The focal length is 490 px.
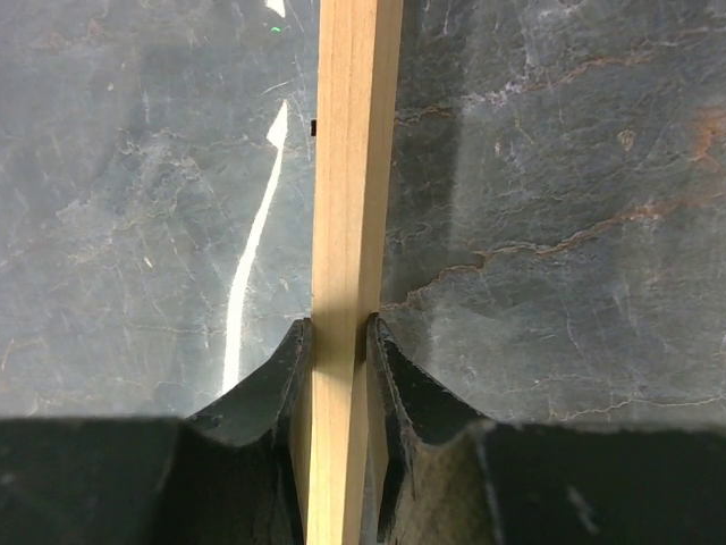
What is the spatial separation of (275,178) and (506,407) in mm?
114

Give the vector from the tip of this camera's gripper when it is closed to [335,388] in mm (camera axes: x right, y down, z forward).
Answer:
(-2, 18, 1)

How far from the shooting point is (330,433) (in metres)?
0.16

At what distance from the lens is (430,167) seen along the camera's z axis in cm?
15.4

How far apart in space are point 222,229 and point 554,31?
5.24 inches

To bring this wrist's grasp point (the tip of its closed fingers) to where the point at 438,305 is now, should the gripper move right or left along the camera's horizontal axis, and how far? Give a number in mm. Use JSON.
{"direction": "right", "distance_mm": 32}

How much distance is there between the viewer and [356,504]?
0.553 ft

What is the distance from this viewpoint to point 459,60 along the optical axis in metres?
0.14

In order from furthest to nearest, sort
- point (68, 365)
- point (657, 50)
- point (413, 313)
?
point (68, 365)
point (413, 313)
point (657, 50)

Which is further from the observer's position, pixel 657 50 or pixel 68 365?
pixel 68 365

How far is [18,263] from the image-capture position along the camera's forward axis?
260mm

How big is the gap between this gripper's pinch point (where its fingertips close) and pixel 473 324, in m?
0.05

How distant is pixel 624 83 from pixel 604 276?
5.2 centimetres

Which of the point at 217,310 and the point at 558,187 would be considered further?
the point at 217,310

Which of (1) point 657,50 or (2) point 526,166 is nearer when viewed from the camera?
(1) point 657,50

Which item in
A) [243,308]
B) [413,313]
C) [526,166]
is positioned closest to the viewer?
[526,166]

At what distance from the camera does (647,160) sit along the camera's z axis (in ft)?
0.43

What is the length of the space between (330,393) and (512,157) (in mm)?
89

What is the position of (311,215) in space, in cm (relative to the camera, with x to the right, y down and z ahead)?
(-1.9, -2.1, 17.7)

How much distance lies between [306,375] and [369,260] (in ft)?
0.15

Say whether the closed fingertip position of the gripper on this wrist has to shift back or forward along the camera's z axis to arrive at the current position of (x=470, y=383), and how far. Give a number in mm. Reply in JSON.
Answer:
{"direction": "forward", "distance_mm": 22}

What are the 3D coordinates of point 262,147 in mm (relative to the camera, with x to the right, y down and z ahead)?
(-36, -45, 176)

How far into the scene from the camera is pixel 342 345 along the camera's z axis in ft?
0.48

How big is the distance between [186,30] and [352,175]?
0.10 m

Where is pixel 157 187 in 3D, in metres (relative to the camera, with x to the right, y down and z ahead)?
(-0.086, -0.035, 0.203)

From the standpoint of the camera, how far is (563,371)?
15.7 cm

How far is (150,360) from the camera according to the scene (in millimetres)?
238
